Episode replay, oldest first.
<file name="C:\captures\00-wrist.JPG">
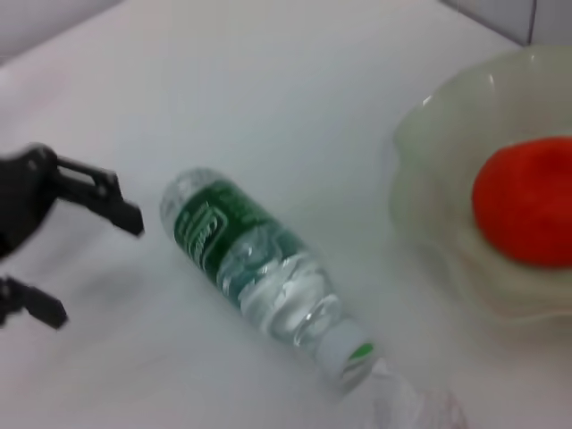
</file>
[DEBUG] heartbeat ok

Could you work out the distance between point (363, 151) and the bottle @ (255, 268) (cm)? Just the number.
15.8
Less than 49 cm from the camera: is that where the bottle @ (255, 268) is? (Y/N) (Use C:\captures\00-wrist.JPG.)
Y
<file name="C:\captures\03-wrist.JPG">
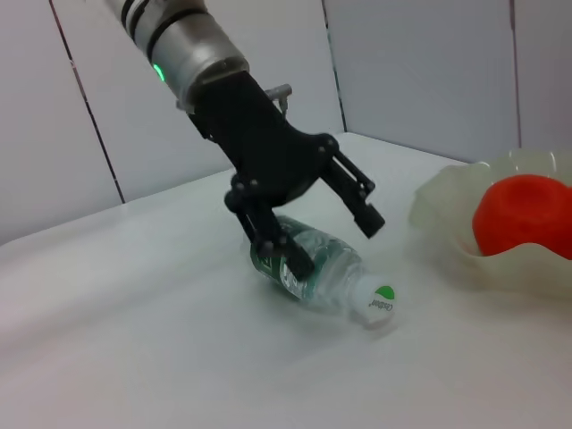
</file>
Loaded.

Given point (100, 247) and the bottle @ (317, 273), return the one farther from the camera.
point (100, 247)
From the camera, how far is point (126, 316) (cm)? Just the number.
51.2
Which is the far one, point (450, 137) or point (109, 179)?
point (109, 179)
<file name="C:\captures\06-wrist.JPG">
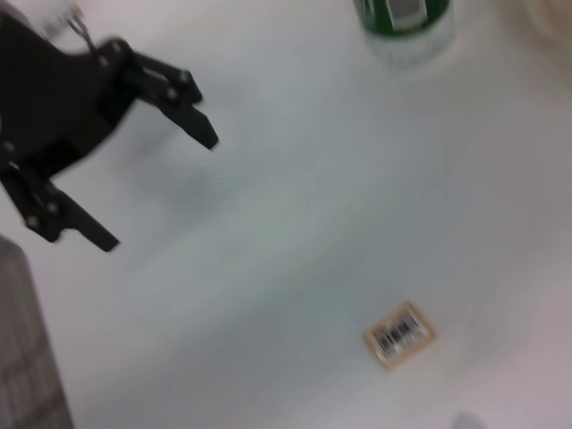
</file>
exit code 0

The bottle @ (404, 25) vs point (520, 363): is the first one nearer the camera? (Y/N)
N
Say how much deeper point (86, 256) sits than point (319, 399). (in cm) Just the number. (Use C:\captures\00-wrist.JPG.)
10.6
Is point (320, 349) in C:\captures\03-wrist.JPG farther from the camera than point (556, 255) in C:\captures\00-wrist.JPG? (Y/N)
Y
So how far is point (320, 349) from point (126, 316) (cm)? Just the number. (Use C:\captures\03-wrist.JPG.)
20.7
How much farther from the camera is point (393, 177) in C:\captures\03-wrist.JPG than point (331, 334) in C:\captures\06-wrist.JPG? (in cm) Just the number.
39.6
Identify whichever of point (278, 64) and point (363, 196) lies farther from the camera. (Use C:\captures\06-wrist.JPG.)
point (278, 64)
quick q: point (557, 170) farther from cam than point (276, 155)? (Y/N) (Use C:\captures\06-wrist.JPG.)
N
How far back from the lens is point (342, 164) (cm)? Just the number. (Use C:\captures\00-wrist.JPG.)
42.6
